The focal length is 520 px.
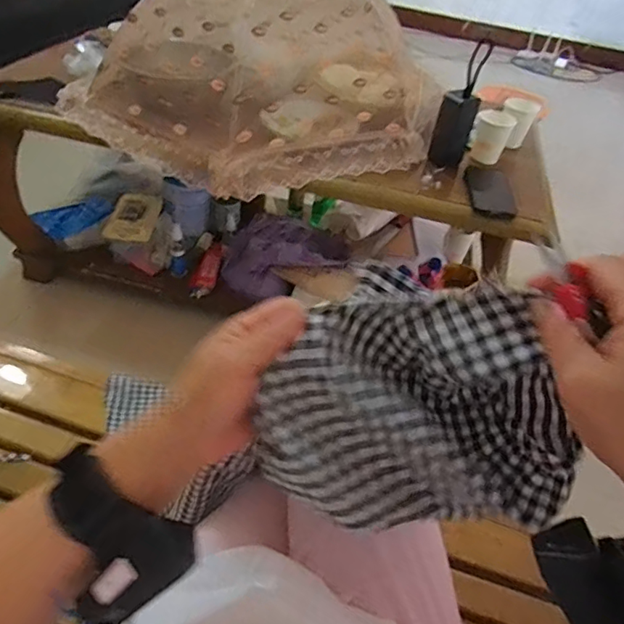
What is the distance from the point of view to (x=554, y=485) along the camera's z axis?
1.013 feet

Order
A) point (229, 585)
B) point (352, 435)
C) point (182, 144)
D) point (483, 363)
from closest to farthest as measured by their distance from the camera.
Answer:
point (483, 363)
point (352, 435)
point (229, 585)
point (182, 144)

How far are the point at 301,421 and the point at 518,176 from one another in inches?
36.75

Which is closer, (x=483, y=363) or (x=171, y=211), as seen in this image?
(x=483, y=363)

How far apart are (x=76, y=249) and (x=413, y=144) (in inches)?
33.05

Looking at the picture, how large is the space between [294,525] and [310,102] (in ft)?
2.741

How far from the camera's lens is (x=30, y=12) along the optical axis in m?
1.791

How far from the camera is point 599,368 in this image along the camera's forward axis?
0.233 meters

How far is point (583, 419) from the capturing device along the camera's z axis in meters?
0.235

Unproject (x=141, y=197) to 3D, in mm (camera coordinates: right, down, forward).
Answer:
(-424, -284, 1295)

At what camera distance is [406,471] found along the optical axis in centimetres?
33.8

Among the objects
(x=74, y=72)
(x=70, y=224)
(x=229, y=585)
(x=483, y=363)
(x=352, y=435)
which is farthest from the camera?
(x=70, y=224)

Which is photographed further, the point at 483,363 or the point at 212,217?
the point at 212,217

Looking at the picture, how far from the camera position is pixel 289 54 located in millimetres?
1046

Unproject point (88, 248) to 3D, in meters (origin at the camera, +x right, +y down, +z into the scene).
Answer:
(-0.552, -0.157, 1.284)

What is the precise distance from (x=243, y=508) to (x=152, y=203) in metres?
0.979

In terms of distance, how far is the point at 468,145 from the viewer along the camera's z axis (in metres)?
1.052

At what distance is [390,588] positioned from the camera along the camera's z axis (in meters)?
0.413

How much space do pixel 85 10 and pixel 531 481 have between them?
2.357 metres

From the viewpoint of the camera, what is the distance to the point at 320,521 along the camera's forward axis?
0.456 m

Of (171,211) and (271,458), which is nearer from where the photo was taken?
(271,458)

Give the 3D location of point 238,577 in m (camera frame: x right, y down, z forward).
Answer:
(-0.059, 0.211, 0.414)

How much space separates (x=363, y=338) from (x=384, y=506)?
106 mm
